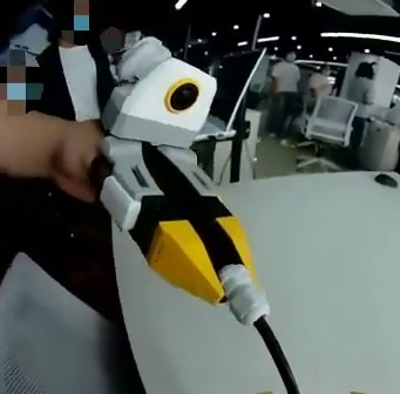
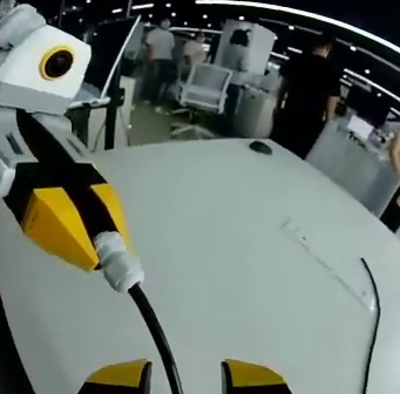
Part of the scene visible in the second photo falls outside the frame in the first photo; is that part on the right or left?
Right
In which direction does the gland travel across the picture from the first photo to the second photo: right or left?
Left
